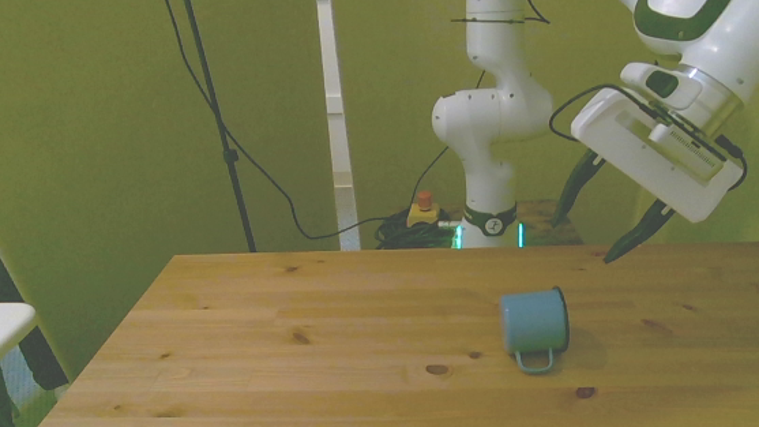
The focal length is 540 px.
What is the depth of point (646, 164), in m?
0.620
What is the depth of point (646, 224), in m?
0.657
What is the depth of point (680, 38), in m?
0.585
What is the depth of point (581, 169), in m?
0.642
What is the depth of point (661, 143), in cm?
61.3
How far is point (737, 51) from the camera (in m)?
0.550
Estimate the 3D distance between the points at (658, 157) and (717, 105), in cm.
7.6
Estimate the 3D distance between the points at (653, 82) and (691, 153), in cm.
9.9
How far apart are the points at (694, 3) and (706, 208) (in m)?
0.223
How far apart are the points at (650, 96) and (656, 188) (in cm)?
10.8
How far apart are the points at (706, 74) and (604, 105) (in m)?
0.106
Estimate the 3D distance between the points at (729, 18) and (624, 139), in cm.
15.0
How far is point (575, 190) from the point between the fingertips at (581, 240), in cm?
7.1
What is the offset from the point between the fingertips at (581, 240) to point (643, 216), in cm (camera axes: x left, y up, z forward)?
-7.0, 2.8, -2.3
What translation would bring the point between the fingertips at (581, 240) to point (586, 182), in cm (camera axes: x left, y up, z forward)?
0.7, 6.6, -4.2
